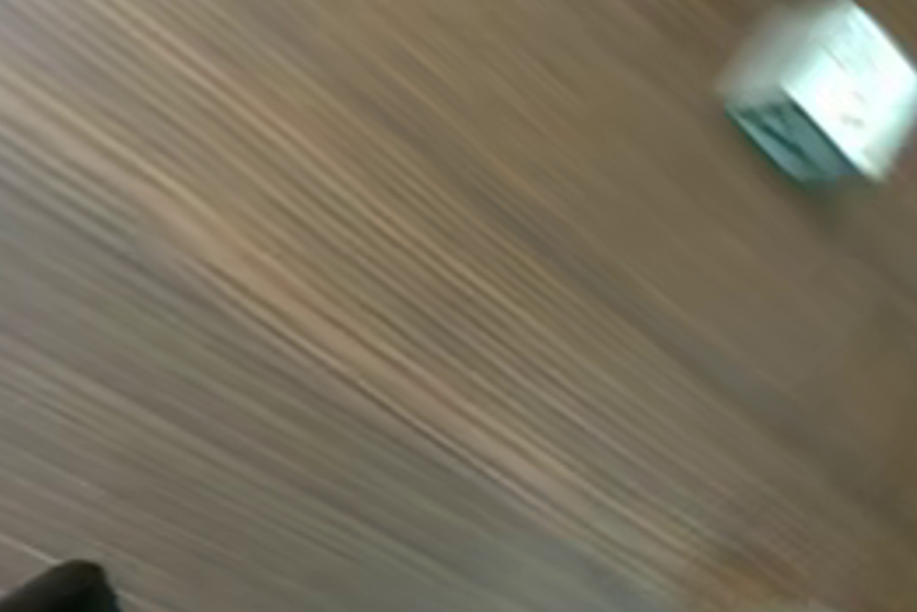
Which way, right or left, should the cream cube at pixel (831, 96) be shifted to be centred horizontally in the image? left
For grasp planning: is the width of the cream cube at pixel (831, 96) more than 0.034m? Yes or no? yes
